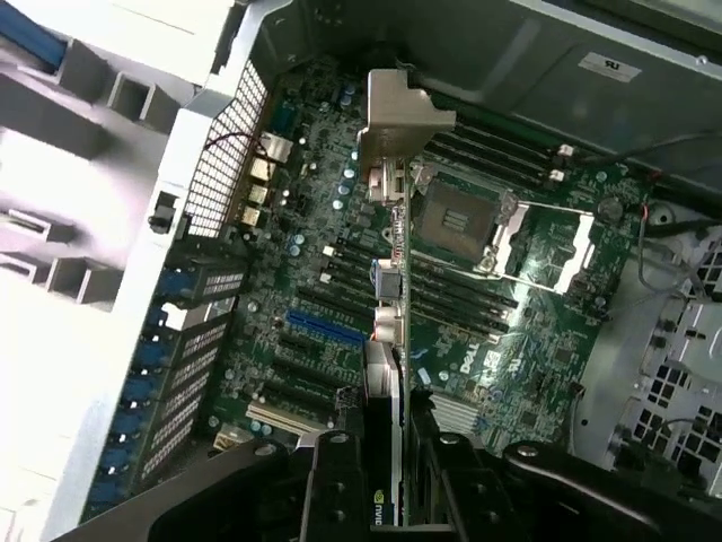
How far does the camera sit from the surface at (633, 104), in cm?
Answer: 27.5 cm.
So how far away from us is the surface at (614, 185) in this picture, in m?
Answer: 0.358 m.
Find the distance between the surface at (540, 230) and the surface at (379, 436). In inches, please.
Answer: 11.0 in.
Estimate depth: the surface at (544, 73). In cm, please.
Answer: 28.0 cm.
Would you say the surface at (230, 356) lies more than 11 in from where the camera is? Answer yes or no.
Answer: Yes.
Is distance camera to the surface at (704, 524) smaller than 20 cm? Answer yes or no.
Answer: Yes.
